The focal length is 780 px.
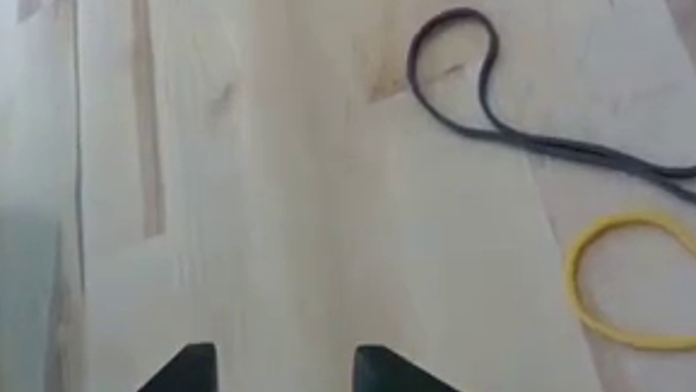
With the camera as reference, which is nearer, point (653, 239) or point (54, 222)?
point (653, 239)

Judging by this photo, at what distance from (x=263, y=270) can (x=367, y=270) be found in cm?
3.9

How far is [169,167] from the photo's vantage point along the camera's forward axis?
0.990ft

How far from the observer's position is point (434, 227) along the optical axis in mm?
240

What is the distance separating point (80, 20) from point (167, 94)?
84 mm

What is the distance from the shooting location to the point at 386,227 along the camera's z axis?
0.811ft

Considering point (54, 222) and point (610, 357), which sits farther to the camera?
point (54, 222)

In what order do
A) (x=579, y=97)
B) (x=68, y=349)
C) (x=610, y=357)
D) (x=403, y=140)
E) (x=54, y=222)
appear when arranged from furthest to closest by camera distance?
(x=54, y=222) → (x=68, y=349) → (x=403, y=140) → (x=579, y=97) → (x=610, y=357)

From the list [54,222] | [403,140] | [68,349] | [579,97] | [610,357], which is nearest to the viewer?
[610,357]

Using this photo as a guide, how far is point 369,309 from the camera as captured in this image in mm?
240

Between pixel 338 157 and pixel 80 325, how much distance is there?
123 mm

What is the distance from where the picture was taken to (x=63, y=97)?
13.83 inches

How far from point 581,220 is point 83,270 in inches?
7.47

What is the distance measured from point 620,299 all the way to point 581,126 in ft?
0.166

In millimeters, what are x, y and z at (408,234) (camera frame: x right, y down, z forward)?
(17, 12, 243)

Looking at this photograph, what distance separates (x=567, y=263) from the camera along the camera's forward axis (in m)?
0.218

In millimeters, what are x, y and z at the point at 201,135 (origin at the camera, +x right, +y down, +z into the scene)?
(-57, -23, 300)

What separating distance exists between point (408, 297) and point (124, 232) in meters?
0.126

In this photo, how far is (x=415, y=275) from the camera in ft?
0.776

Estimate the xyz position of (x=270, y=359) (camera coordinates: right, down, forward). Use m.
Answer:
(-0.025, 0.053, 0.249)

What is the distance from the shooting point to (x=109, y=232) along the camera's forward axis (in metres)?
0.306

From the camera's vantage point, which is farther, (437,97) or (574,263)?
(437,97)

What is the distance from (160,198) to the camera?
29.9 centimetres
